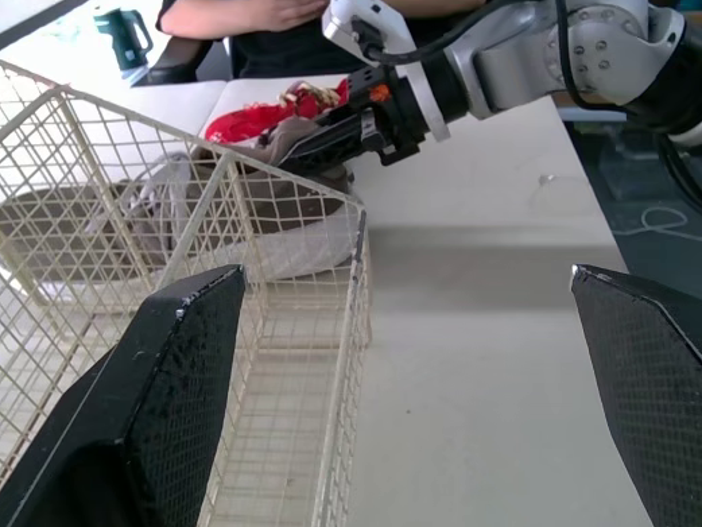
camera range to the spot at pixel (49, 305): 35 cm
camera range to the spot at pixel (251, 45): 96 cm
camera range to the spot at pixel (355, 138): 35 cm
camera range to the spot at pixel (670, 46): 29 cm
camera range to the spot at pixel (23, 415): 32 cm
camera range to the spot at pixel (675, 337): 7 cm
